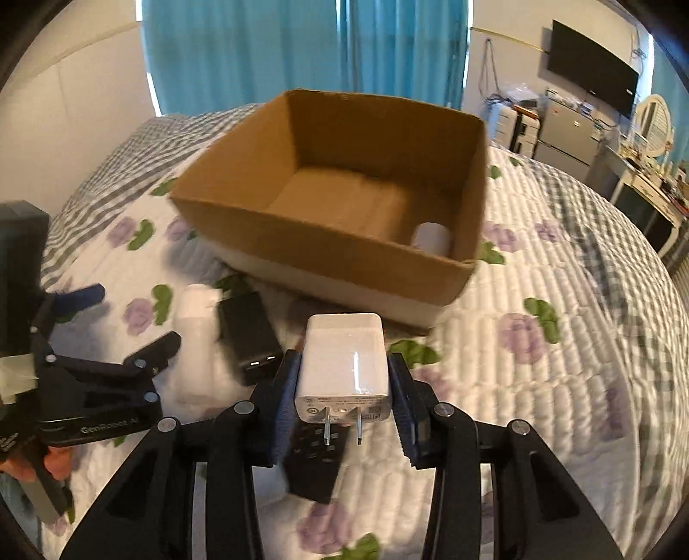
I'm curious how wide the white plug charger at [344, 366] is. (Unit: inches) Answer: 1.4 inches
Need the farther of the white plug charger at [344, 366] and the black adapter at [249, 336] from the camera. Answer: the black adapter
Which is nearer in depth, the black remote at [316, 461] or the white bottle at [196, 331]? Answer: the black remote
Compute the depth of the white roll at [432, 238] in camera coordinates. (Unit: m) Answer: 0.215 meters
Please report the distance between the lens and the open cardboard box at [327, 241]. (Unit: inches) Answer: 5.3 inches
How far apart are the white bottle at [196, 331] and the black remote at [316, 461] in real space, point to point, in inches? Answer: 5.2 inches
